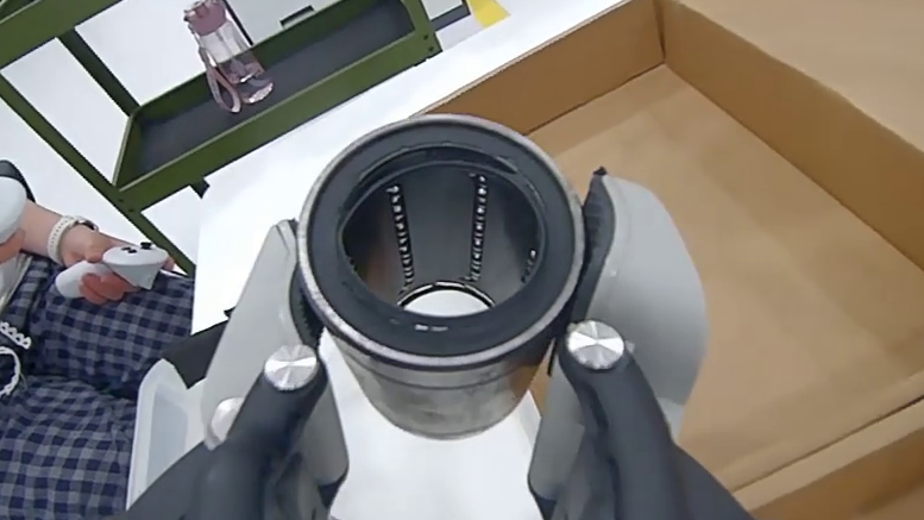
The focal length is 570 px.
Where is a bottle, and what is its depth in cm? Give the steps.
Location: (237, 76)
Endpoints: (195, 5), (250, 102)
Apparent span = √((250 − 195)² + (102 − 5)²) = 112 px
Actual span ≈ 20.6 cm
Distance from the camera = focal length × actual span ÷ apparent span = 570 × 20.6 ÷ 112 = 104.8 cm
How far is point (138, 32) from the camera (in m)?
3.284
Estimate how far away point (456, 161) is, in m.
0.121
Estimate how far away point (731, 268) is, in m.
0.321
